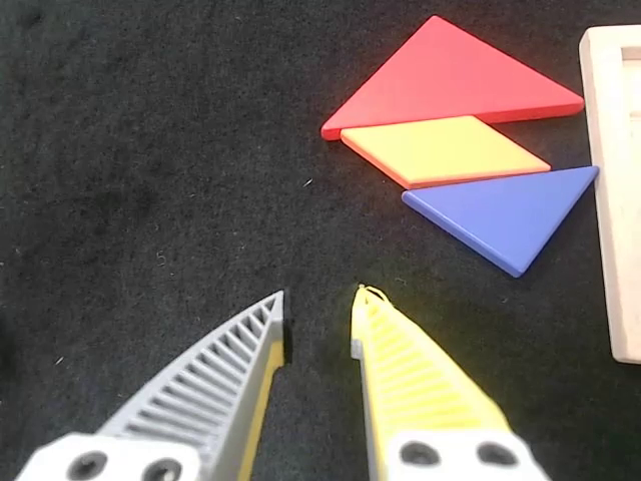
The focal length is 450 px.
Of the two, the surface at (535, 106) and the surface at (596, 418), which is closest to the camera?
(A) the surface at (535, 106) (B) the surface at (596, 418)
B
Given the surface at (487, 344) and the surface at (458, 110), return the one closer to the camera.
(A) the surface at (487, 344) (B) the surface at (458, 110)
A
From where this photo was taken, how far away is the dark blue triangle located at (506, 210)?
(A) 6 inches (B) 3 inches (C) 12 inches (D) 2 inches
A
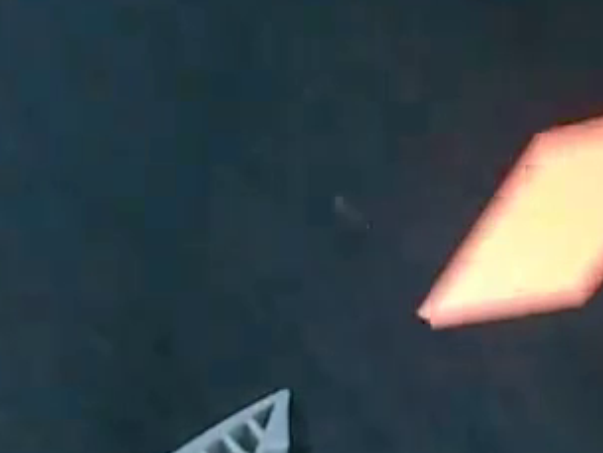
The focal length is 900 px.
From where this photo was taken, how far away is the surface at (558, 338)?
(A) 8 inches (B) 5 inches (C) 14 inches (D) 24 inches
A
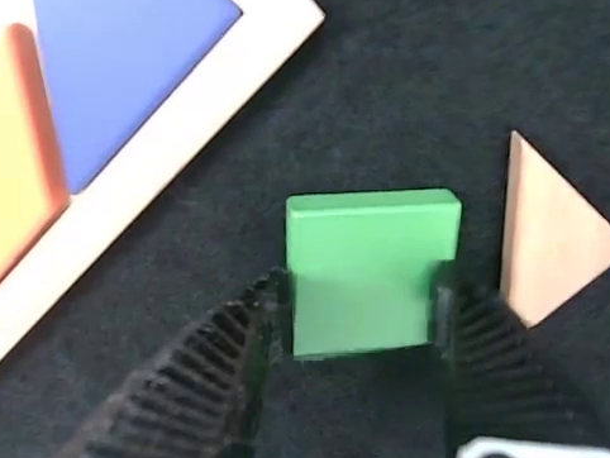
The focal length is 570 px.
From where this photo was taken, how far away is the green square located at (370, 270)?
(A) 3 inches (B) 5 inches
B
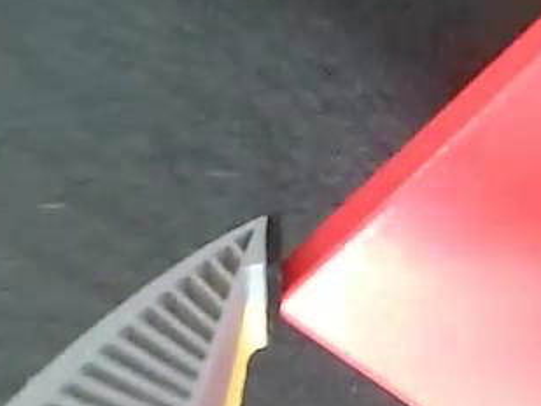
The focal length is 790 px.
From where this photo was taken, how far away is the surface at (417, 104)?
(A) 4 inches (B) 6 inches (C) 10 inches
B
